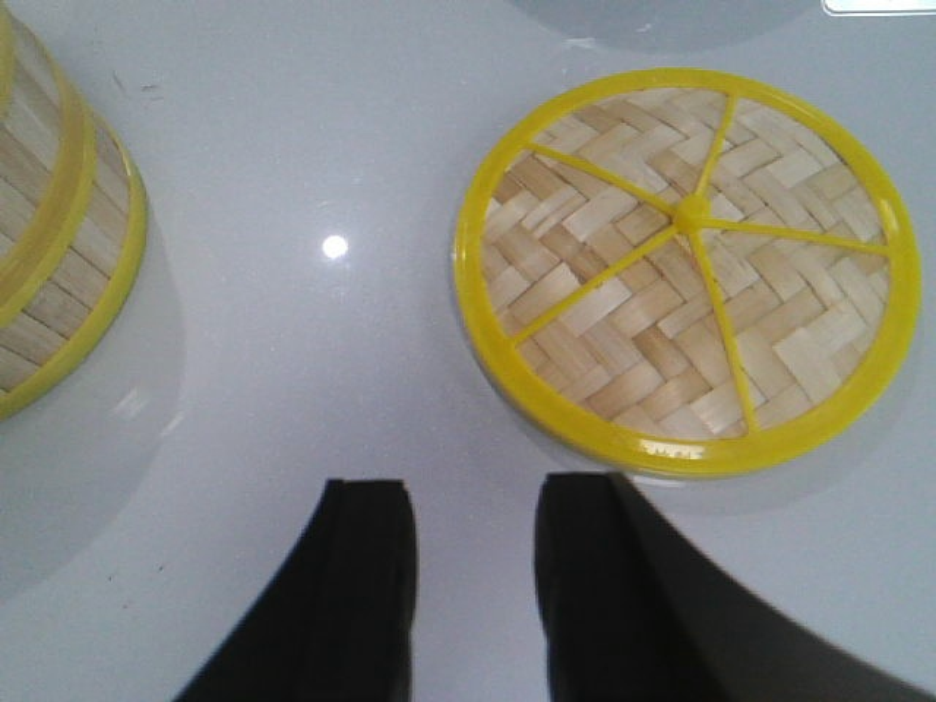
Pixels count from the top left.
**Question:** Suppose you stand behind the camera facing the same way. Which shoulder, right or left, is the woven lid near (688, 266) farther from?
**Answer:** left

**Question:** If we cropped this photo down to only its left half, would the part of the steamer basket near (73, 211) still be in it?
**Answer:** yes

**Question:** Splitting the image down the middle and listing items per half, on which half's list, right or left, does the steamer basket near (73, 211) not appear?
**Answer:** right

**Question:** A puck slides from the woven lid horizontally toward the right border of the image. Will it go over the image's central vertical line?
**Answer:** no

